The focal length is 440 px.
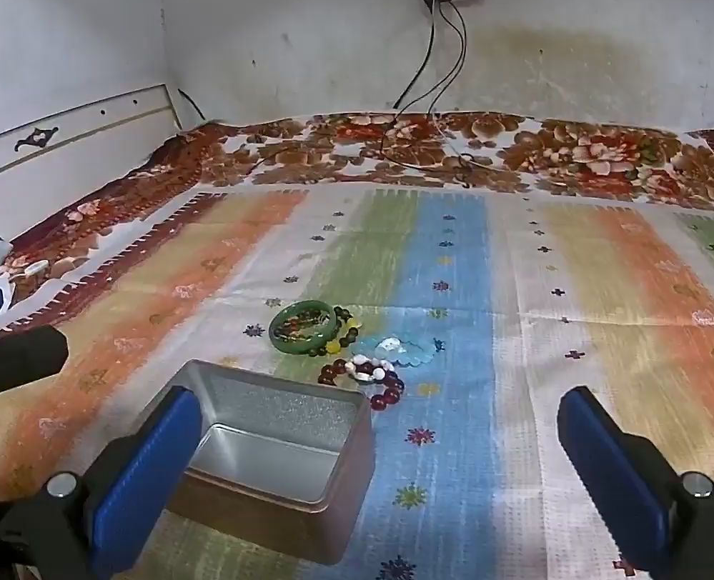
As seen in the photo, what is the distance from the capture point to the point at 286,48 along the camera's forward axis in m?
1.202

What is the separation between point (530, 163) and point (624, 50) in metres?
0.492

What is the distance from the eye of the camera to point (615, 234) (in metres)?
0.619

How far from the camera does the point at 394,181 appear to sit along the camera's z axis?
89.5cm

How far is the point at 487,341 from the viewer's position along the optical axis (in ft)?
1.374

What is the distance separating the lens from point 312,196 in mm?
841

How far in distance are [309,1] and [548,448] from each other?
1314mm

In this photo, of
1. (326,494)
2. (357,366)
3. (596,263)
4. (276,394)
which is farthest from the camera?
(596,263)

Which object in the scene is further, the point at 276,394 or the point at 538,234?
the point at 538,234

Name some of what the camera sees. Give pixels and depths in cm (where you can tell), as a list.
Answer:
- green bangle (305, 328)
- floral bedspread (584, 152): 91.7 cm
- dark red bead bracelet (377, 377)

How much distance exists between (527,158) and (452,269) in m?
0.574

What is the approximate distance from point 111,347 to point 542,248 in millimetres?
576

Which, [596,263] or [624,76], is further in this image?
[624,76]

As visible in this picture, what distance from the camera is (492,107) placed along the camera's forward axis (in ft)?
3.671

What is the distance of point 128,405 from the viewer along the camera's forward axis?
13.92 inches

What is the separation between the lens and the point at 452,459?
0.967 feet

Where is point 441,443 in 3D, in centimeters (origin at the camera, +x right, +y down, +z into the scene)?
(6.2, 11.5, 31.1)

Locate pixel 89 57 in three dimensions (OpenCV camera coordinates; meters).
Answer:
(-0.805, -0.671, 0.986)
